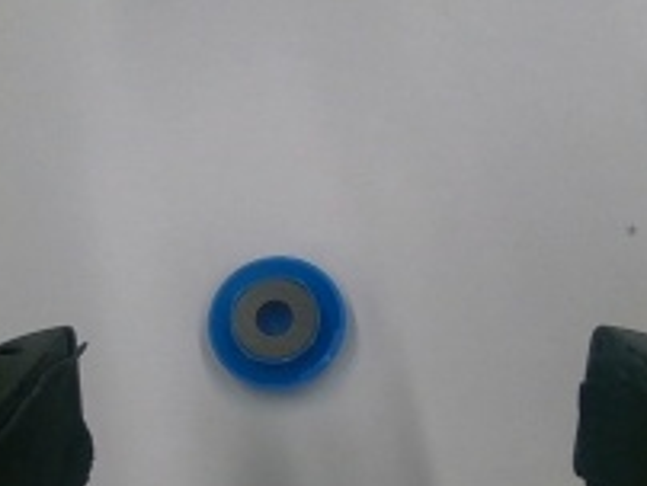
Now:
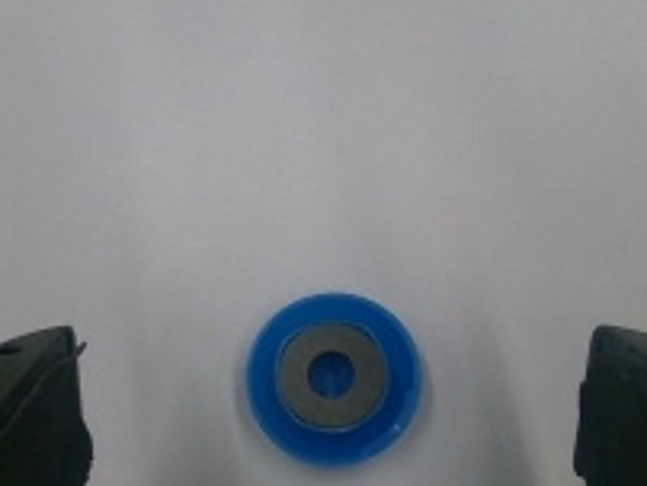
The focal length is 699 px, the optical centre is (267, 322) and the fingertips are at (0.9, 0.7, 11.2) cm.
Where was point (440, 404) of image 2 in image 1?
[363, 340]
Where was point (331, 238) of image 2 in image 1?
[274, 213]
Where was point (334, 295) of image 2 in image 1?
[277, 257]
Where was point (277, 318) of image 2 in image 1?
[232, 276]
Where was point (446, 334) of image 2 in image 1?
[367, 286]
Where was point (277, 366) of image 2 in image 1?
[232, 312]
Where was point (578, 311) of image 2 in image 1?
[468, 267]
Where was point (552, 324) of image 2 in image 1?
[448, 277]
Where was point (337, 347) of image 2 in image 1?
[279, 297]
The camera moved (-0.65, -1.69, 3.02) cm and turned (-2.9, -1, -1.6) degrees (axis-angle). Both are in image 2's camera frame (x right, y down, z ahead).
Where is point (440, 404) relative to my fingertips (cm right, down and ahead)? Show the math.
Match in image 1: (363, 340)
Lens distortion: small
Without the rotation = (363, 340) rotated by (2.9, 1, 1.6) degrees = (375, 307)
Parallax in y = 307 − 404 = -97 px
Pixels from centre = 307 − 322 = -15 px
Depth = (focal length × move down − pixels from centre × move ahead) / parallax = (699 × (-1.69) − (-15) × 3.02) / (-97) = (-1181.31 − (-45.3)) / (-97) = -1136.01 / (-97) = 11.7 cm
Right of the camera = (x − centre x) × depth / focal length = (440 − 267) × 11.7 / 699 = 2.9 cm
Down from the camera = (y − centre y) × depth / focal length = (404 − 322) × 11.7 / 699 = 1.4 cm
Offset = (right, down, depth) − fingertips = (2.9, 1.4, 11.7) − (0.9, 0.7, 11.2) = (2.0, 0.7, 0.5) cm
Between the fingers? yes
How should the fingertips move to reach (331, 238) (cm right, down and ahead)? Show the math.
Match in image 1: (274, 213)
Lens distortion: small
Without the rotation = (274, 213) rotated by (2.9, 1, 1.6) degrees = (290, 177)
Parallax in y = 177 − 238 = -61 px
Pixels from centre = 177 − 322 = -145 px
Depth = (focal length × move down − pixels from centre × move ahead) / parallax = (699 × (-1.69) − (-145) × 3.02) / (-61) = (-1181.31 − (-437.9)) / (-61) = -743.41 / (-61) = 12.2 cm
Right of the camera = (x − centre x) × depth / focal length = (331 − 267) × 12.2 / 699 = 1.1 cm
Down from the camera = (y − centre y) × depth / focal length = (238 − 322) × 12.2 / 699 = -1.5 cm
Offset = (right, down, depth) − fingertips = (1.1, -1.5, 12.2) − (0.9, 0.7, 11.2) = (0.2, -2.2, 1.0) cm
Between the fingers? no
